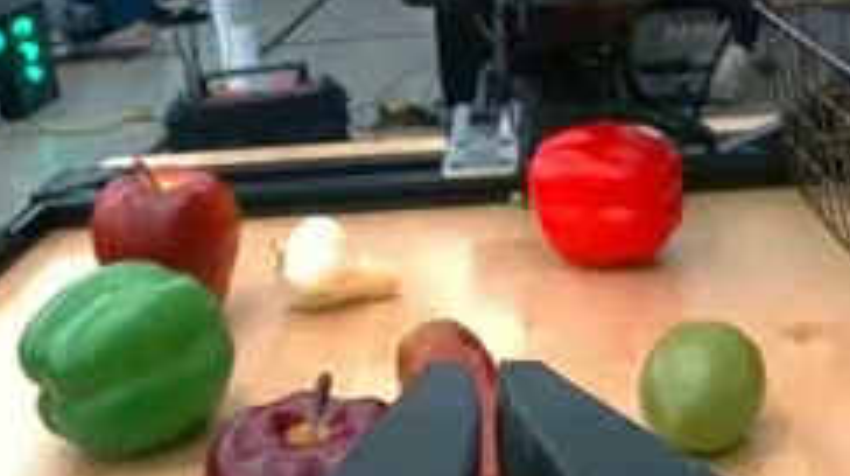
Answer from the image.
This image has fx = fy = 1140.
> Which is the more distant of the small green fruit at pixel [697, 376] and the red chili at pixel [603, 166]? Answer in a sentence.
Seen from the camera, of the small green fruit at pixel [697, 376] and the red chili at pixel [603, 166] the further one is the red chili.
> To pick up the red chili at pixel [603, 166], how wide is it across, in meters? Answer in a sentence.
The width of the red chili at pixel [603, 166] is 0.084 m.
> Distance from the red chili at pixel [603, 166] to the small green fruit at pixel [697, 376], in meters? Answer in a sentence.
Taking depth into account, the small green fruit at pixel [697, 376] and the red chili at pixel [603, 166] are 0.215 m apart.
